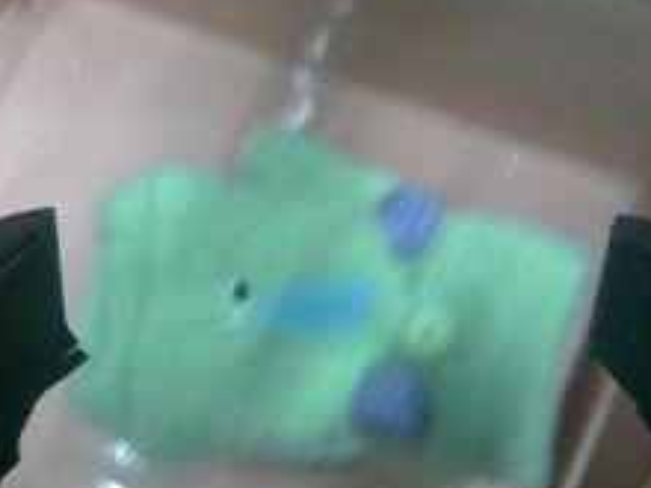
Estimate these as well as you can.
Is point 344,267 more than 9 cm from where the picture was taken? yep
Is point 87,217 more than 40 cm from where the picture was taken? nope
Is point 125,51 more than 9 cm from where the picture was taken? yep
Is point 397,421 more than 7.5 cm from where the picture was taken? yep
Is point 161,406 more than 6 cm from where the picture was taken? yep
